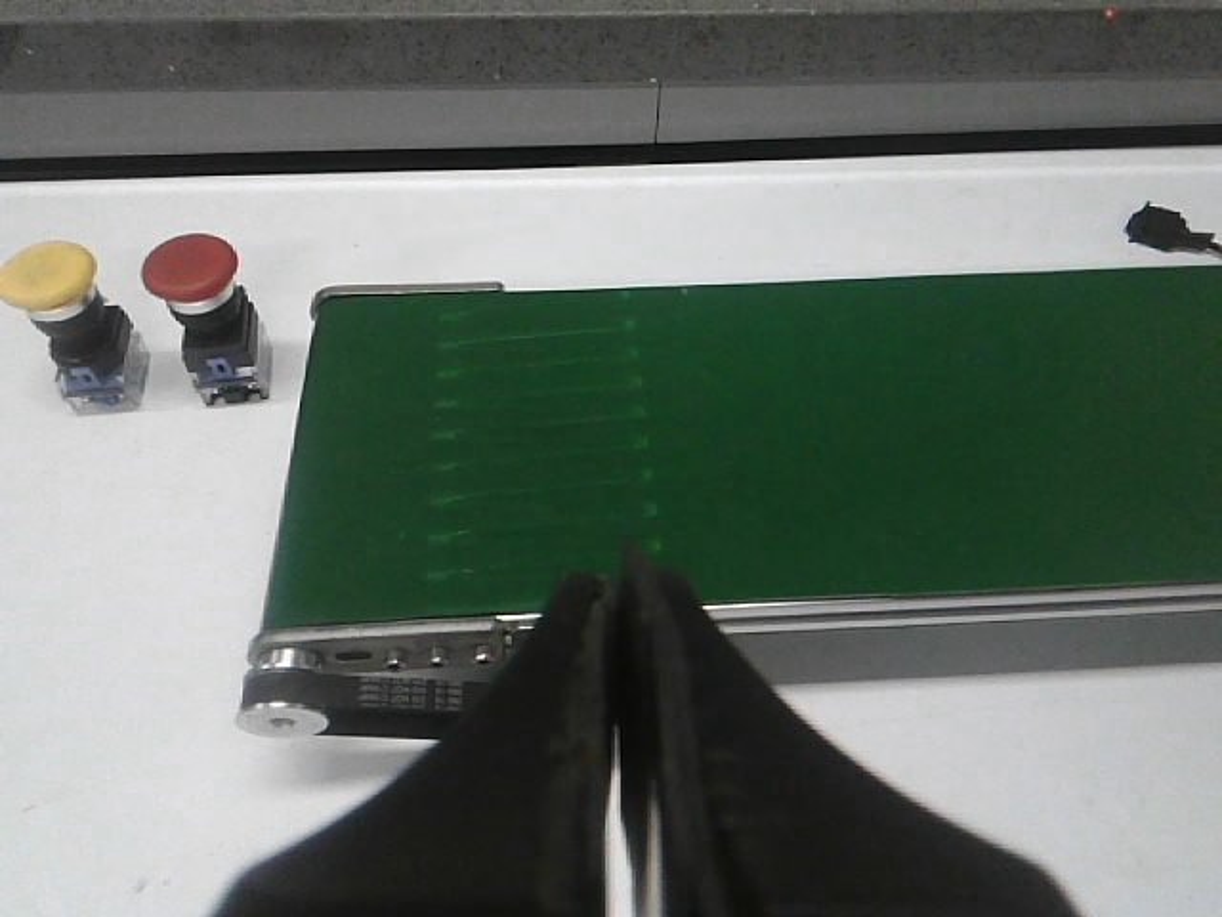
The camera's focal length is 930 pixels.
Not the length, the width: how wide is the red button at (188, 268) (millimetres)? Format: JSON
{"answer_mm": 37}
